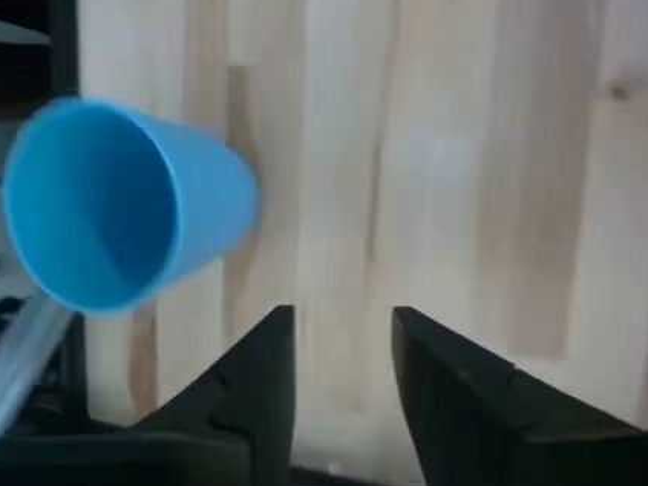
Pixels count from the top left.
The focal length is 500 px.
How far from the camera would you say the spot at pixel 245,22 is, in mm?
257 millimetres, roughly.
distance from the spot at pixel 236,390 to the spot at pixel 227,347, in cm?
Somewhere around 22.6 centimetres.
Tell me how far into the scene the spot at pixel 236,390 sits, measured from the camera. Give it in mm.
Roughly 67 millimetres from the viewpoint.
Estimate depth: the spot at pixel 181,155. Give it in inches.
I'd estimate 7.1 inches.
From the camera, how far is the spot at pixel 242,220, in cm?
Maybe 24.5 centimetres.
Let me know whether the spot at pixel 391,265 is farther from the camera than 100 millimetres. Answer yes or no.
yes
